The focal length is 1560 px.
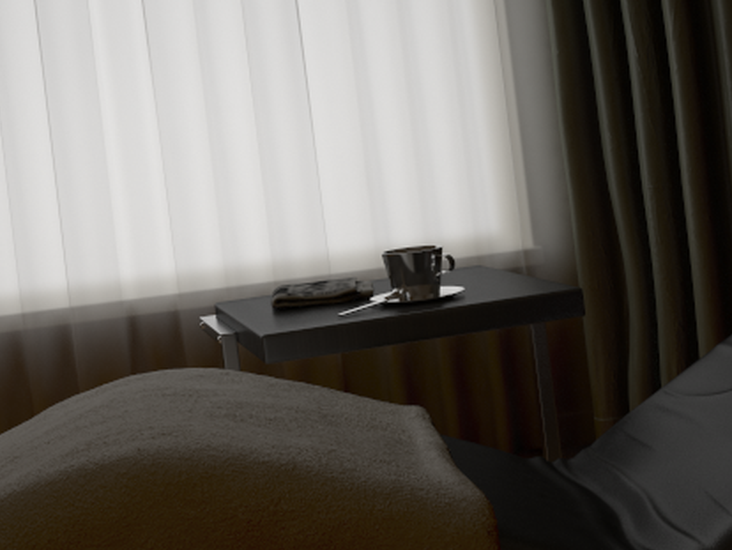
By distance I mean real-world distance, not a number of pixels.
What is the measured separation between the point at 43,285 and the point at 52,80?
446 mm

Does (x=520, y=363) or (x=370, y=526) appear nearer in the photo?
(x=370, y=526)

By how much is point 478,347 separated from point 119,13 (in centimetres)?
107

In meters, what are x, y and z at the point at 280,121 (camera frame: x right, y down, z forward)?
(-0.19, -0.33, 3.37)

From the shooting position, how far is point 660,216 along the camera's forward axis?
3.17 meters

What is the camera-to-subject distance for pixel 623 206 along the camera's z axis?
326cm

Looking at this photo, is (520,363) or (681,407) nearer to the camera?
(681,407)

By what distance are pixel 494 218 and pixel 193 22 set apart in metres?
0.78

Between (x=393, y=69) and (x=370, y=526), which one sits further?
(x=393, y=69)

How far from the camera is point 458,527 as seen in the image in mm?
1592

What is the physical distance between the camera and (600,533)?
1765 mm

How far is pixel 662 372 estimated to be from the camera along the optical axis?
10.6 feet

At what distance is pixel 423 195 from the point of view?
339cm

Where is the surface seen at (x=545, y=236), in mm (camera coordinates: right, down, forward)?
(389, -87, 3432)

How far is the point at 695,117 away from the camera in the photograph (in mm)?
3082

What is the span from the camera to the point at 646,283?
3277 mm

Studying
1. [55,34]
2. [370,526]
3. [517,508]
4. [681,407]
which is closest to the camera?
[370,526]

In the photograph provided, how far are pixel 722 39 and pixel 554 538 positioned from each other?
63.7 inches

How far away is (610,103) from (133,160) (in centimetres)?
102

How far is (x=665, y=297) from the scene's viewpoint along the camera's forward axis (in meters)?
3.19

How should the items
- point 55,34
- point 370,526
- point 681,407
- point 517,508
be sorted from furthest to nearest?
point 55,34 → point 681,407 → point 517,508 → point 370,526

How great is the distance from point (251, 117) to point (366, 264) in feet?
1.34

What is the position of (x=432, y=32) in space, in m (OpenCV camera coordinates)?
(0.14, -0.53, 3.39)
